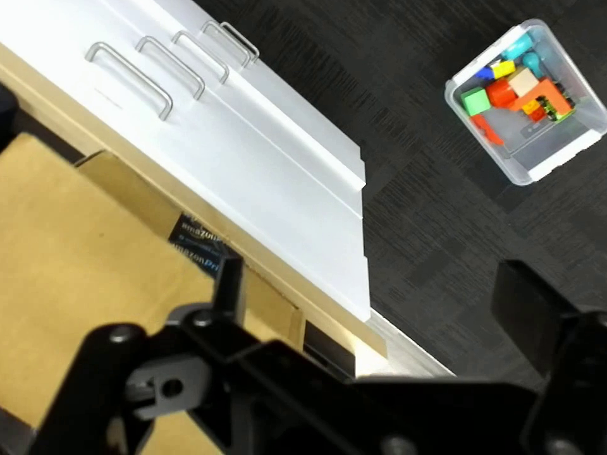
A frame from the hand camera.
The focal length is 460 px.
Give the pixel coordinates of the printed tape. column 198, row 239
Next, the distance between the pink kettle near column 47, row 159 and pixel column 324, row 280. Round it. not visible
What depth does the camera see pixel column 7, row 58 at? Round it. roughly 42 centimetres
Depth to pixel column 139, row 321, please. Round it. roughly 20 centimetres
